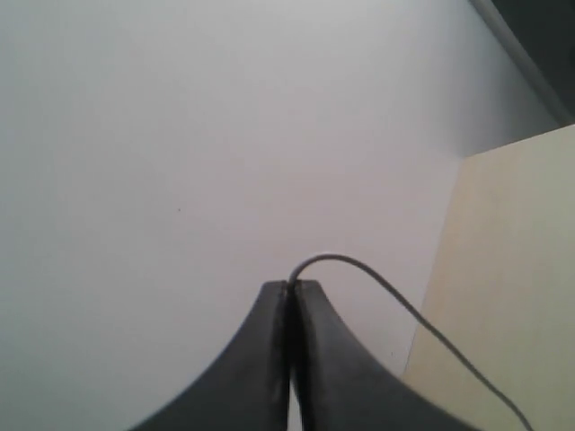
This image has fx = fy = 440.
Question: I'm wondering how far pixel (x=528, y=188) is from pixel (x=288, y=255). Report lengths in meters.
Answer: roughly 0.539 m

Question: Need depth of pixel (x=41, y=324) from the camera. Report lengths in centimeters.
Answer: The camera is 50.9 cm from pixel (x=41, y=324).

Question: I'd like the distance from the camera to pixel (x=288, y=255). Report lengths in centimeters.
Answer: 73.9 cm from the camera.

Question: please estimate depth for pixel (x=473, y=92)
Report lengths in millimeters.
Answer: Roughly 1241 mm from the viewpoint.

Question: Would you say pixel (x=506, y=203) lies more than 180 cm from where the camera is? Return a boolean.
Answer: False

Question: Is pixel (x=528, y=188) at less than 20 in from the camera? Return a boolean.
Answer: False

